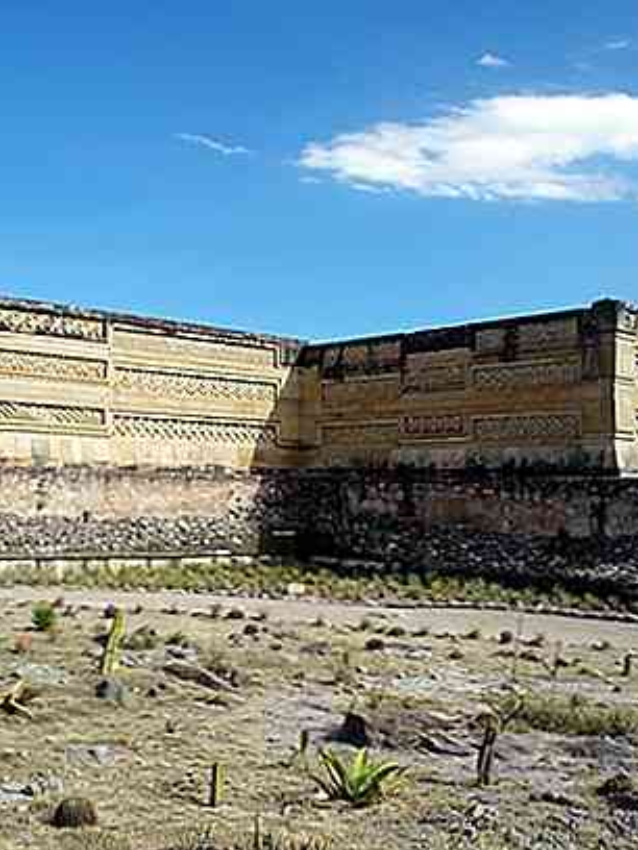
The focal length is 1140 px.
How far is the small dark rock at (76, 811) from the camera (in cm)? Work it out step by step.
Edges: (50, 815), (98, 815)
Real size ≈ 22.0 cm
Apparent size = 98 − 50 = 48 px
Depth = focal length × real size / apparent size = 1140 × 22.0 / 48 = 522.5 cm
